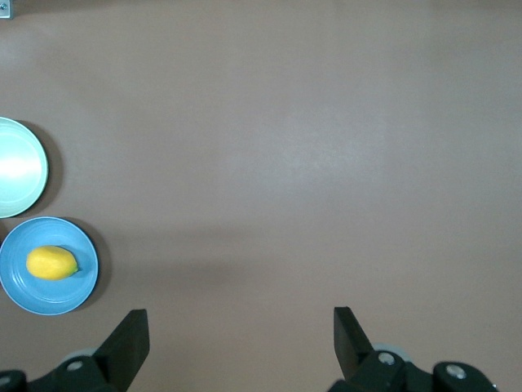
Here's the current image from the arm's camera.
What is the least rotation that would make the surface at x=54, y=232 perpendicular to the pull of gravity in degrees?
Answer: 6°
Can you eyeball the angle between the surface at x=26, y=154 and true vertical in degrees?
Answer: 88°
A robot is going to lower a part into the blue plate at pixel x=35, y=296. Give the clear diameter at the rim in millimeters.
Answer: 186 mm
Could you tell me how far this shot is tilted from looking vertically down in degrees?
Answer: 2°
